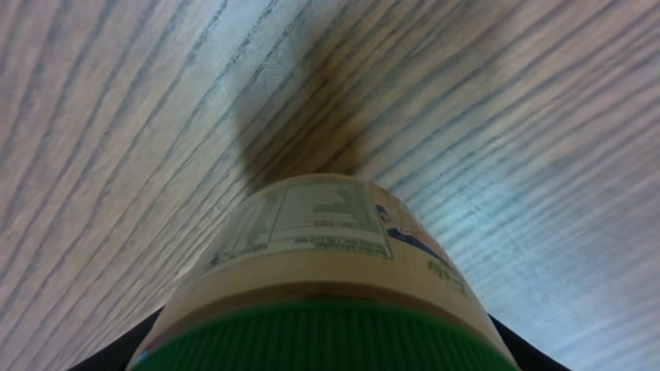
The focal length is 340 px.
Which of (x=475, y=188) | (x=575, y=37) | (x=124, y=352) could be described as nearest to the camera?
(x=124, y=352)

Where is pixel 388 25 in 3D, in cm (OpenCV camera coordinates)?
(2.0, -5.3, 11.1)

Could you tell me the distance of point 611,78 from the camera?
0.115 m

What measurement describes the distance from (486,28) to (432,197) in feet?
0.211

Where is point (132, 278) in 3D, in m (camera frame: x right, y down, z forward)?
(-0.096, 0.047, 0.164)

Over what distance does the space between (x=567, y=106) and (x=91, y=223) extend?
0.201 metres

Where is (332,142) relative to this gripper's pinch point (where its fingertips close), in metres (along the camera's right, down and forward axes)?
(0.002, -0.051, 0.034)

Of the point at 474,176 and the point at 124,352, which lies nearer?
the point at 124,352

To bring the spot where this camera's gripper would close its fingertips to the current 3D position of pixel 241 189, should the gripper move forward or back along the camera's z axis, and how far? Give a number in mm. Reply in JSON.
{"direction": "forward", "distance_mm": 45}

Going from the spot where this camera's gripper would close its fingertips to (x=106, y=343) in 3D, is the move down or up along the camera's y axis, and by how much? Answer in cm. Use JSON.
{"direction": "down", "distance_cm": 5.5}

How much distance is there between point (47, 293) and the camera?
0.170 meters

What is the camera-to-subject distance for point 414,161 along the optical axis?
13.1cm

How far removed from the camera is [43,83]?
123 millimetres

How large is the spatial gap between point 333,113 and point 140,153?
79 mm

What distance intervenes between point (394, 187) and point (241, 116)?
66 millimetres

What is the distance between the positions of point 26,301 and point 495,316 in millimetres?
241

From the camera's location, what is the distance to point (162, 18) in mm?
112

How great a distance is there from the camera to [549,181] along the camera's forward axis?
13.3 centimetres

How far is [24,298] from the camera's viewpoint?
0.172 m

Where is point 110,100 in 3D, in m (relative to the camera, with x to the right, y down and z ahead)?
(-0.081, -0.032, 0.125)

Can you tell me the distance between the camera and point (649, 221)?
0.455 feet

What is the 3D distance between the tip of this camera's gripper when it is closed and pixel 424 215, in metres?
0.066

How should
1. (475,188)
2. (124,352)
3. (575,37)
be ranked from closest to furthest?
1. (124,352)
2. (575,37)
3. (475,188)

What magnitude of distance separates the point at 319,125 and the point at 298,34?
32mm

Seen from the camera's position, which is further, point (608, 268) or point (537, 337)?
point (537, 337)

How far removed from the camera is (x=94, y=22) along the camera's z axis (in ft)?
0.372

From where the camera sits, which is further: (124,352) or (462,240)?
(462,240)
